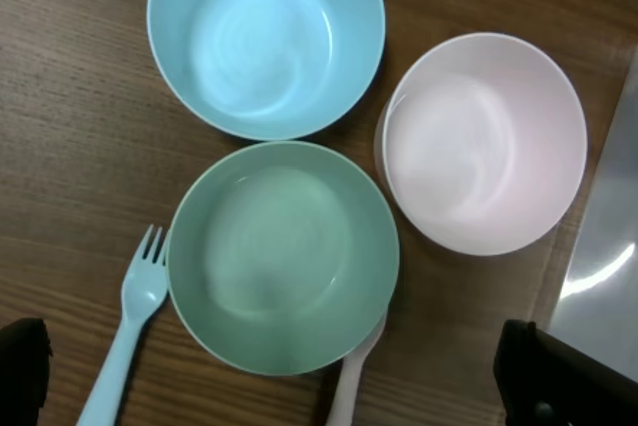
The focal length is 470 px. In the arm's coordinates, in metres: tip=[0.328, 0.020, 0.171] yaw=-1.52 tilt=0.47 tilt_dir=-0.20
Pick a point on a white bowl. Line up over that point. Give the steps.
White bowl: pixel (480, 146)
Where the gripper would land: (234, 232)
Offset right in the image: about 0.156 m
Offset up in the image: about 0.053 m
Image right, in the arm's axes = (cos(yaw), sin(yaw)) = (cos(-1.52), sin(-1.52)) = (0.051, -0.999)
Image up, in the arm's axes = (-sin(yaw), cos(yaw)) = (0.999, 0.051)
Move = offset right * image right + offset up * image up = 0.156 * (0.051, -0.999) + 0.053 * (0.999, 0.051) = (0.061, -0.153) m
Goal = tip + move = (0.328, 0.020) + (0.061, -0.153) = (0.389, -0.133) m
Length of the move = sqrt(0.061^2 + (-0.153)^2) = 0.165 m
Lined up to begin with (within 0.02 m)? 0.165 >= 0.02, so no
